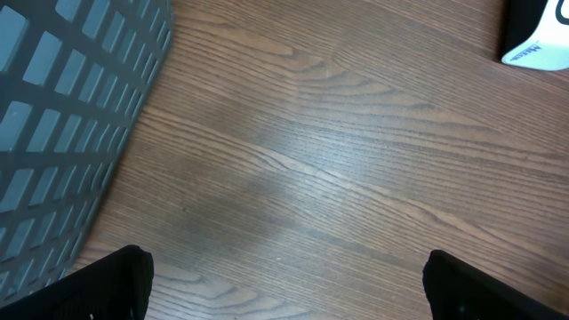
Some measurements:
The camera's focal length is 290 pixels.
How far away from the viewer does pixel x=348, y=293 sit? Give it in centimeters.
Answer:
~34.4 centimeters.
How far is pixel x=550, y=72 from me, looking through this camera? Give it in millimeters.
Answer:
~372 millimeters.
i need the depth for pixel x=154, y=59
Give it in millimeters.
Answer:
~270 millimeters.
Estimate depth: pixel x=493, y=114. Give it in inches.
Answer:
~14.3 inches.
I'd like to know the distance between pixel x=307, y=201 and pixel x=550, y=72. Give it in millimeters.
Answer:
~360 millimeters.
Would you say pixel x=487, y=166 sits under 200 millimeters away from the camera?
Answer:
No.
